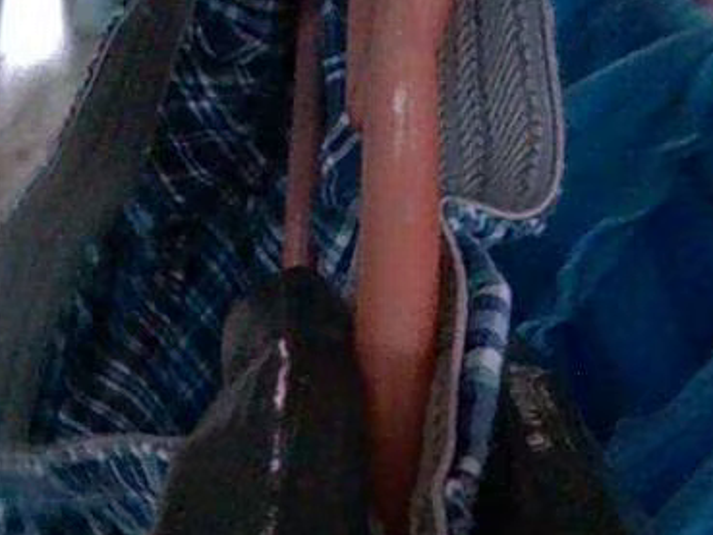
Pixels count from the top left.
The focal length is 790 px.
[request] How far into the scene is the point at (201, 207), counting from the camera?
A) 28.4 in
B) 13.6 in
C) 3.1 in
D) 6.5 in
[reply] D) 6.5 in
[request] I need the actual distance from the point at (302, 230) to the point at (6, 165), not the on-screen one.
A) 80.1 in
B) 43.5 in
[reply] B) 43.5 in
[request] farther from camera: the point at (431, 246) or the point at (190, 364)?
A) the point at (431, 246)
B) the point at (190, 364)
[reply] B) the point at (190, 364)
